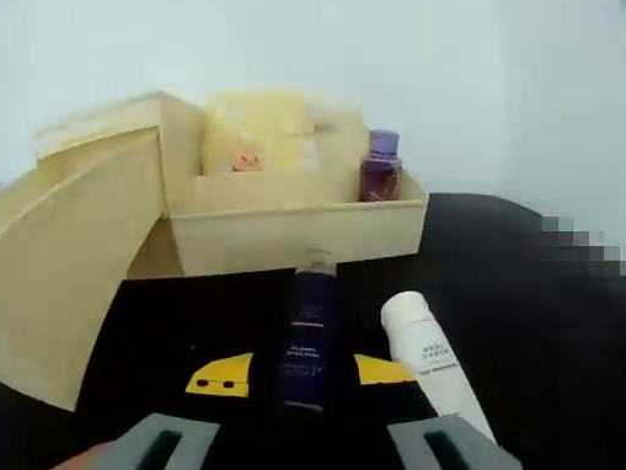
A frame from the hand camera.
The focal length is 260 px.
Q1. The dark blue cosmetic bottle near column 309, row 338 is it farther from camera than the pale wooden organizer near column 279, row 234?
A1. nope

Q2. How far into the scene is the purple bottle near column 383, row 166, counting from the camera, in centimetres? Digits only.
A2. 22

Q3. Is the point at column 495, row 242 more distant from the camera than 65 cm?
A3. nope

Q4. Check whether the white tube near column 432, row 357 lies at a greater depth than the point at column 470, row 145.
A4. nope

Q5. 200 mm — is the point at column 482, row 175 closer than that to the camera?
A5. nope

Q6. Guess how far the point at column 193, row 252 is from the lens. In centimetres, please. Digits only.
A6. 19

